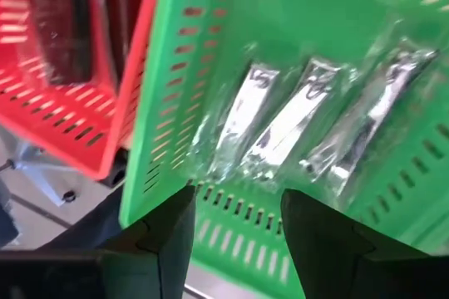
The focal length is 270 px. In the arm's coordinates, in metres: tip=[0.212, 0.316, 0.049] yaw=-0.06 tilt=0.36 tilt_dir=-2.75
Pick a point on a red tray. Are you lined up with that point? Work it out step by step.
Red tray: at (26, 100)
Going straight down, the gripper lands at: (262, 143)
Offset right in the image ≈ -0.127 m
Offset up in the image ≈ 0.020 m
Image right, in the arm's axes = (cos(yaw), sin(yaw)) = (cos(-0.06), sin(-0.06)) = (0.998, -0.060)
Image up, in the arm's axes = (-sin(yaw), cos(yaw)) = (0.060, 0.998)
Move = offset right × image right + offset up × image up = -0.127 × (0.998, -0.060) + 0.020 × (0.060, 0.998) = (-0.126, 0.028) m
New position = tip + move = (0.212, 0.316) + (-0.126, 0.028) = (0.086, 0.344) m
Distance to move = √((-0.126)² + 0.028²) = 0.129 m
Lined up (within 0.02 m)? 0.129 ≥ 0.02, so no
